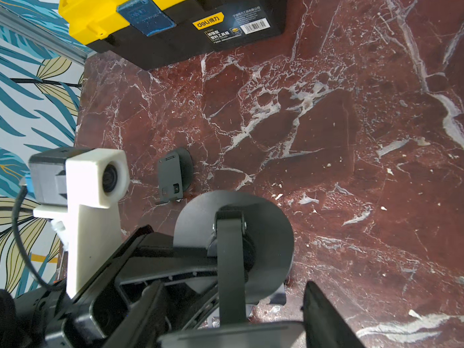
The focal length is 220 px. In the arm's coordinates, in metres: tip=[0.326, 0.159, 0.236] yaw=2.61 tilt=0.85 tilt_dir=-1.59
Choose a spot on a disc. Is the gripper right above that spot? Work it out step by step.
Disc: pixel (267, 231)
Spot straight below the gripper: (280, 269)
Gap right in the picture ≈ -0.004 m
Gap up in the picture ≈ 0.023 m
Picture right, in the arm's axes = (cos(yaw), sin(yaw)) = (cos(2.61), sin(2.61)) = (-0.862, 0.507)
Picture up, in the arm's axes = (-sin(yaw), cos(yaw)) = (-0.507, -0.862)
Move = gap right × picture right + gap up × picture up = -0.004 × (-0.862, 0.507) + 0.023 × (-0.507, -0.862) = (-0.008, -0.022) m
New position = tip + move = (0.326, 0.159) + (-0.008, -0.022) = (0.318, 0.137) m
Length of the move = √((-0.008)² + (-0.022)²) = 0.023 m
Lined up (within 0.02 m)? 0.023 ≥ 0.02, so no
